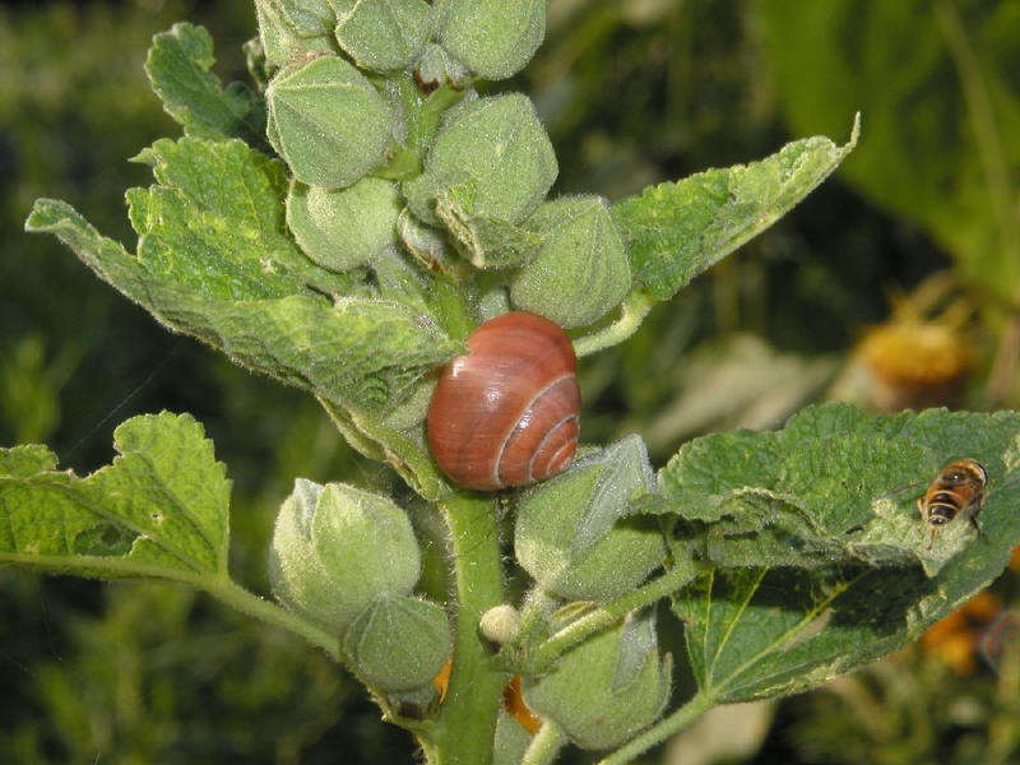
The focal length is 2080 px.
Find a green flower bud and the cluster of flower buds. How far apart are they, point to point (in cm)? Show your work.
Green flower bud: pixel (590, 525), depth: about 23.9 cm
Cluster of flower buds: pixel (358, 583), depth: about 24.0 cm
Gap across the image: about 2.8 cm
Depth gap = 24.0 - 23.9 = 0.1 cm
Total distance = sqrt(gap across the image^2 + depth gap^2) = sqrt(2.8^2 + 0.1^2) = 2.8 cm
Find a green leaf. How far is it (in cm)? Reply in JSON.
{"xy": [251, 279], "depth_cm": 24.5}
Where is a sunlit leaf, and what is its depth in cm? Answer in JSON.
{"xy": [718, 211], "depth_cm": 25.5}
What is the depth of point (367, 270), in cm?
24.9
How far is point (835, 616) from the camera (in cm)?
26.4
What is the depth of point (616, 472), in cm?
24.0
